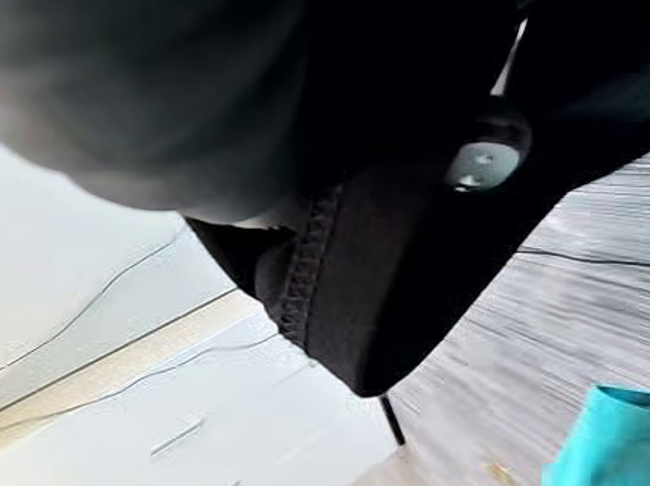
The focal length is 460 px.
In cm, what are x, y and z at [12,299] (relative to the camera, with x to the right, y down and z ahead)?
(-103.2, 18.8, 154.0)

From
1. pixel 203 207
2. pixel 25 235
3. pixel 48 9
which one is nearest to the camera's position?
pixel 48 9

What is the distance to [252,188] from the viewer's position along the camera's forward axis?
7.8cm

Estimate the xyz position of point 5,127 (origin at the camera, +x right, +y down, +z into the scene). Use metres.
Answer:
(-0.043, -0.016, 0.064)

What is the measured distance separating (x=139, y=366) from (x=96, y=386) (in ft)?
0.547

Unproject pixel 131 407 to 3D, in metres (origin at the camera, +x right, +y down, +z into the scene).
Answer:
(-0.685, 0.587, 1.629)

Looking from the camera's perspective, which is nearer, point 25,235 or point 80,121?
point 80,121

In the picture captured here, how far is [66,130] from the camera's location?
0.062 m

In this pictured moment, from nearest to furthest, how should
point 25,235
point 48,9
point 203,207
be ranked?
point 48,9 < point 203,207 < point 25,235

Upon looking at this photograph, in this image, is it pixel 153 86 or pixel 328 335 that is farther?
pixel 328 335

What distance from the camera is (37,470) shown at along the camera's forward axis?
1.617 m

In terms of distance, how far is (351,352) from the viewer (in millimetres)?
97

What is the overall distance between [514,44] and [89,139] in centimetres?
6.7

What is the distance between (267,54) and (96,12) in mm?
20

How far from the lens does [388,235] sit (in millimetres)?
83

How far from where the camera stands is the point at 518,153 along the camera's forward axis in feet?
0.265

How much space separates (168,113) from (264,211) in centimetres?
2.6

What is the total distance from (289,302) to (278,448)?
6.629 ft

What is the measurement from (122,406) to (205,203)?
1.783 m

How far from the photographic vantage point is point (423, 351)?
0.108 metres

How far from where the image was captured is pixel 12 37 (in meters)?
0.053

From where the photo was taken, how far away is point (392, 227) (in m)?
0.082

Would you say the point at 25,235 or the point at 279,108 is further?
the point at 25,235
